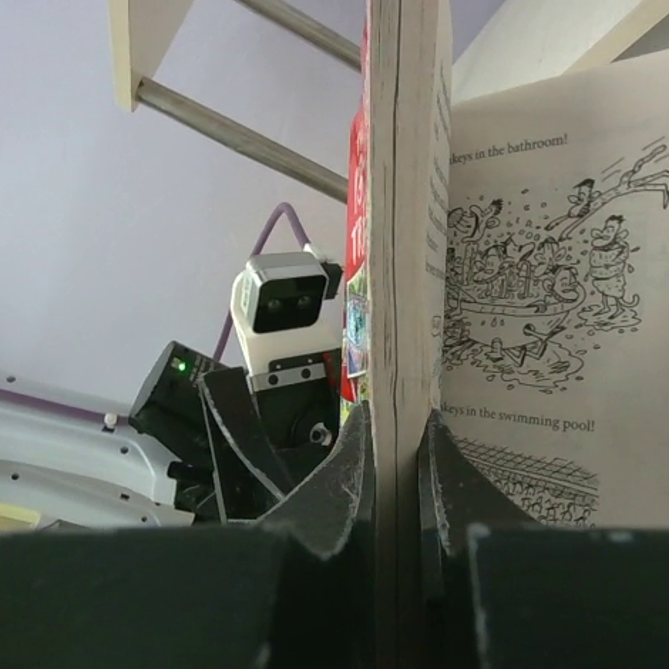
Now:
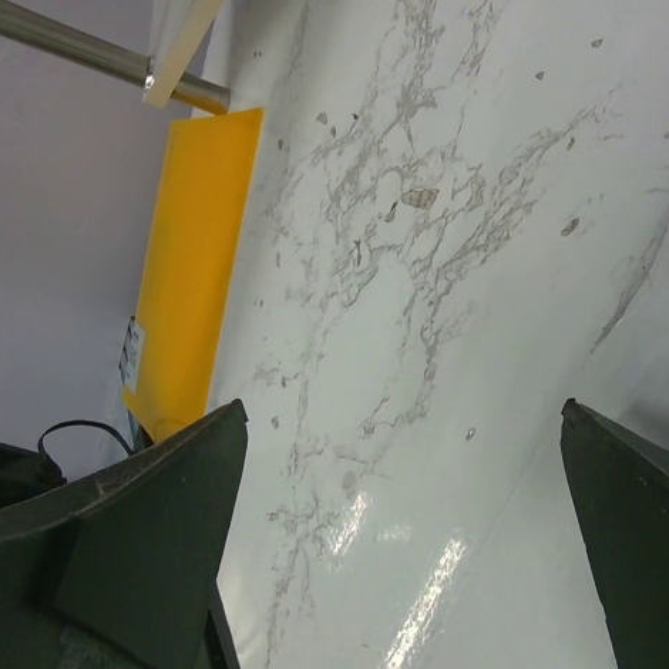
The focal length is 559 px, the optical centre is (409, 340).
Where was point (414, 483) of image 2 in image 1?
hidden
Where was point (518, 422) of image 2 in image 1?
hidden
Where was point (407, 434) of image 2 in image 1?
hidden
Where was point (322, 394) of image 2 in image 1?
hidden
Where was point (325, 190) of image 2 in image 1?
hidden
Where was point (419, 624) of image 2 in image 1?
out of view
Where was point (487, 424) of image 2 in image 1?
hidden
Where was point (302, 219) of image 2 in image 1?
hidden
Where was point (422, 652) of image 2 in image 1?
out of view
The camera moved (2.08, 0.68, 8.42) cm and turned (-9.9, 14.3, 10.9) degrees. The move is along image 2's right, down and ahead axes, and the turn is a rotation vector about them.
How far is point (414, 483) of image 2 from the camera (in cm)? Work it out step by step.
In image 1: hidden, so can't triangulate
Depth ≈ 22.2 cm
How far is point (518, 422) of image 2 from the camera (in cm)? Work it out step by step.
In image 1: hidden, so can't triangulate
Depth ≈ 18.2 cm
